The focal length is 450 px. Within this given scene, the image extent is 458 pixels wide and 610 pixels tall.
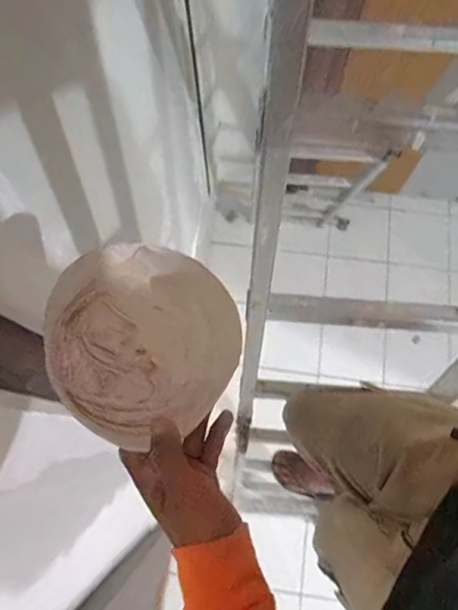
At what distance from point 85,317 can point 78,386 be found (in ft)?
0.21

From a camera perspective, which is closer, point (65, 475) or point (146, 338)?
point (146, 338)

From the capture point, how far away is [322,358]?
2104 mm

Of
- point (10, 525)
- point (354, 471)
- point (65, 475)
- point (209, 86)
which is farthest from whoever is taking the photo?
point (209, 86)

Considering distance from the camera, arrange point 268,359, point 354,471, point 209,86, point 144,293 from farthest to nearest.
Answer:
point 268,359 → point 209,86 → point 354,471 → point 144,293

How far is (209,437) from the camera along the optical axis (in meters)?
0.41

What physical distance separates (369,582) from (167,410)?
0.45 m

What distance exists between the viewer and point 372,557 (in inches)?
24.22

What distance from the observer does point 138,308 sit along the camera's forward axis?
17.66 inches

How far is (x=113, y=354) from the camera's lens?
1.385 feet

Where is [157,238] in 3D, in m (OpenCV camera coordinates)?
(-0.198, -0.183, 1.255)

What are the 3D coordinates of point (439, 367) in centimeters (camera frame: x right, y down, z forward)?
(88.8, 26.4, 191.3)

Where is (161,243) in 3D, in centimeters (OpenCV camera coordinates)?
(-19.0, -17.4, 128.1)

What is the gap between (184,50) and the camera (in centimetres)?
111.2

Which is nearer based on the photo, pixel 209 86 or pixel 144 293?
pixel 144 293

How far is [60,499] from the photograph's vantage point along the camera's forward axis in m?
0.75

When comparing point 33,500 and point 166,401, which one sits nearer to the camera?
point 166,401

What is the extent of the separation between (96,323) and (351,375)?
185.5 centimetres

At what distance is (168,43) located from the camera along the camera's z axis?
1004 mm

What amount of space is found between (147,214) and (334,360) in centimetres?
127.0

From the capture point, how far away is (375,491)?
562 mm

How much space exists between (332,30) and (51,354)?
66.8cm

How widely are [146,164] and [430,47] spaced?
2.014 ft
